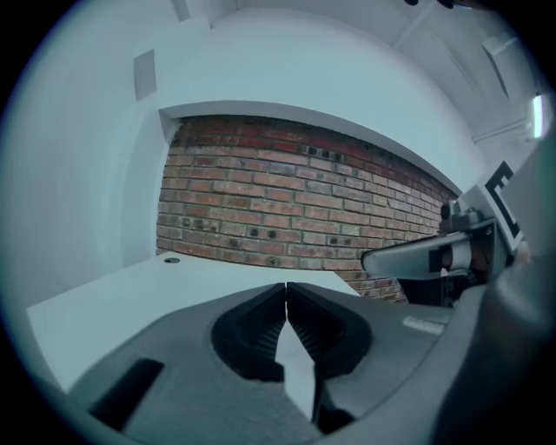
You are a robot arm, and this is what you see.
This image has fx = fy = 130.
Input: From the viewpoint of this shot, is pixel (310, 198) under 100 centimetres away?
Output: yep
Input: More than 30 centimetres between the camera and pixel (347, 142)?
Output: yep
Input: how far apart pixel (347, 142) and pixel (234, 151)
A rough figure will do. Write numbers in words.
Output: fifty-five centimetres
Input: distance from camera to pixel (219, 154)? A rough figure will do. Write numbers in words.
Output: fifty-two centimetres
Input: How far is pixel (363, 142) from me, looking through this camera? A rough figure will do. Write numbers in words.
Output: fifty-eight centimetres
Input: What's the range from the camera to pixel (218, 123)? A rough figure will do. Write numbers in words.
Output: fifty-one centimetres
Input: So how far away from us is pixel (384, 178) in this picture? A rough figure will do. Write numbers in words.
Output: fifty-nine centimetres
